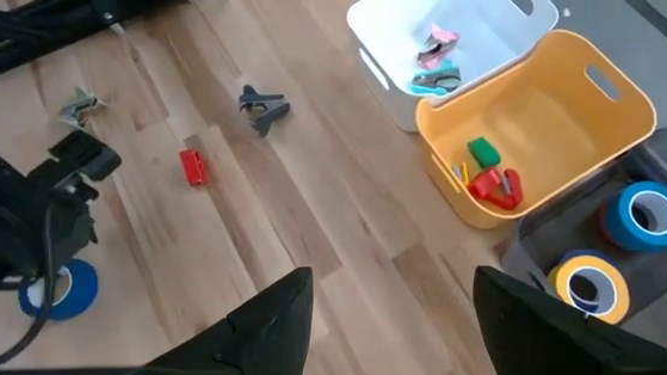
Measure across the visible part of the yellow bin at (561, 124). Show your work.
Physical size ~ 14.1 cm
Edges: (504, 72), (566, 187)
Apparent size = sqrt((566 - 504)**2 + (187 - 72)**2) = 131 px
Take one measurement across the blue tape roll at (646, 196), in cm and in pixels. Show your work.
Physical size ~ 6.5 cm
Edges: (646, 182), (646, 251)
Apparent size = 251 - 182 = 69 px
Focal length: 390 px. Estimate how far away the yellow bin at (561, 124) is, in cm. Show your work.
Depth = focal length * physical size / apparent size = 390 * 14.1 / 131 = 42.0 cm
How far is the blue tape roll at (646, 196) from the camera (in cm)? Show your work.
Depth = focal length * physical size / apparent size = 390 * 6.5 / 69 = 36.7 cm
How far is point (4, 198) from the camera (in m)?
0.277
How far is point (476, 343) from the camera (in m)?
0.366
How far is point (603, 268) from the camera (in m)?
0.333
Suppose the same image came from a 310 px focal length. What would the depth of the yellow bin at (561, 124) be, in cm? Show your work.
Depth = focal length * physical size / apparent size = 310 * 14.1 / 131 = 33.4 cm
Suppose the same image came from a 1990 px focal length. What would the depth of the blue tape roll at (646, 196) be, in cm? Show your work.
Depth = focal length * physical size / apparent size = 1990 * 6.5 / 69 = 187.5 cm
